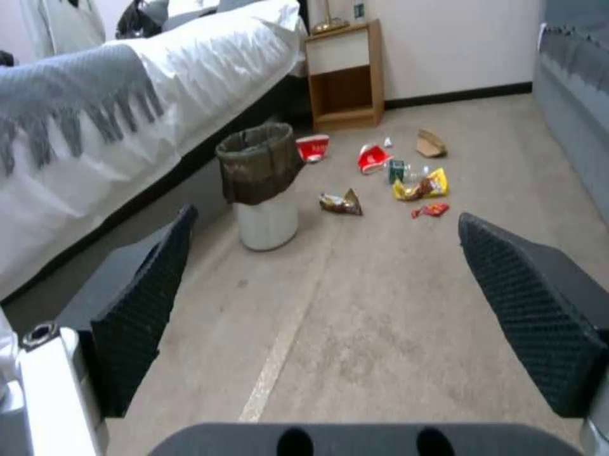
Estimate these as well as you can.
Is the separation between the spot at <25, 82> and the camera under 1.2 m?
Yes
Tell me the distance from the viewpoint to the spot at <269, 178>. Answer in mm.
Approximately 910 mm
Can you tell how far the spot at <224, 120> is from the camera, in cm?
Approximately 123.4 cm
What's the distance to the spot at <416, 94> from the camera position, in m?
Approximately 1.935 m
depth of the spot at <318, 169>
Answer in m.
Approximately 1.477 m
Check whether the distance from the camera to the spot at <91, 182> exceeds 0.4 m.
Yes
